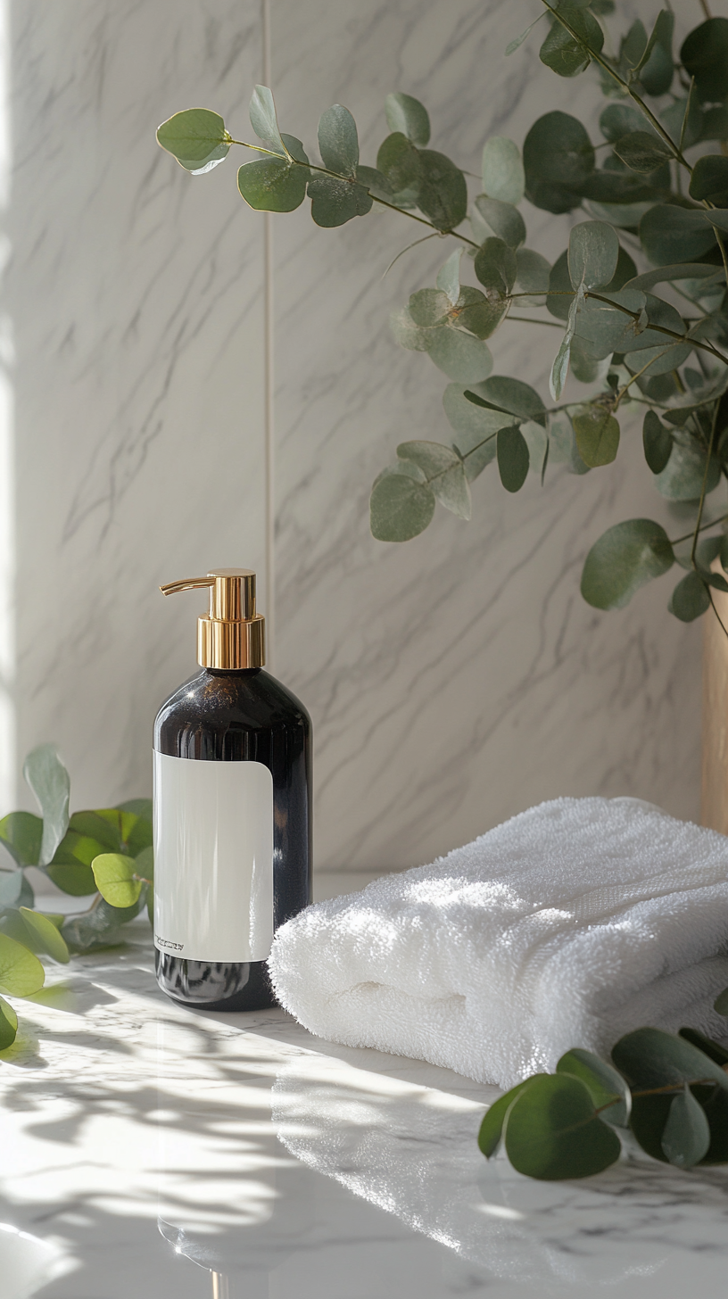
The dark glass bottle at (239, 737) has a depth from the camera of 807 mm.
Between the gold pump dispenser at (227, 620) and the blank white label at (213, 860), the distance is 108 mm.
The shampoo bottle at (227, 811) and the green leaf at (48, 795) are 166 mm apart.
